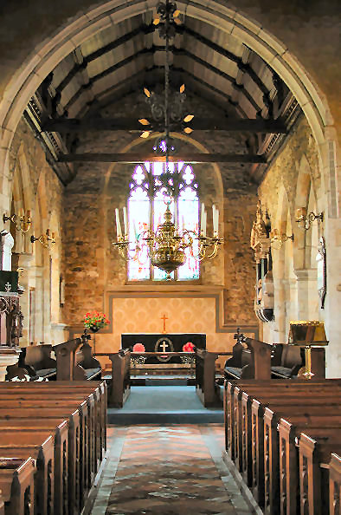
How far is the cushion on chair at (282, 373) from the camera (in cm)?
898.4
